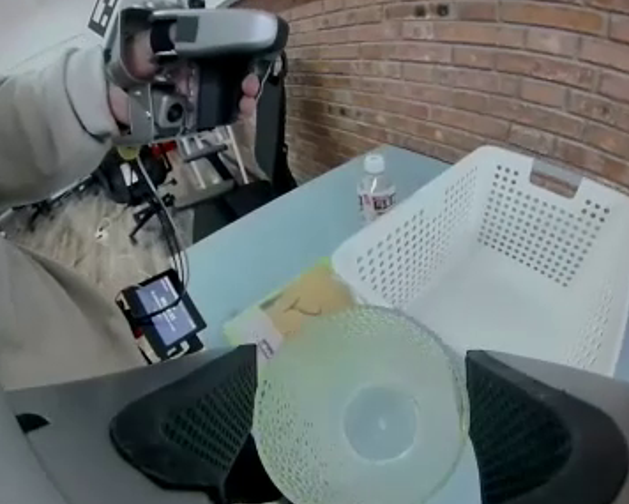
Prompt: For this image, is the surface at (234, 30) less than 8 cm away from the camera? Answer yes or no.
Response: no

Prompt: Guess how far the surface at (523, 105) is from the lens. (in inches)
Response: Roughly 18.0 in from the viewpoint.

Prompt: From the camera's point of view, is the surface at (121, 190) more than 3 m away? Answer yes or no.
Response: no

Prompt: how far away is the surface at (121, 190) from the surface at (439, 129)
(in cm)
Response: Best guess: 221.4 cm.

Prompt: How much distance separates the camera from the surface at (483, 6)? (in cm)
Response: Close to 38.7 cm.

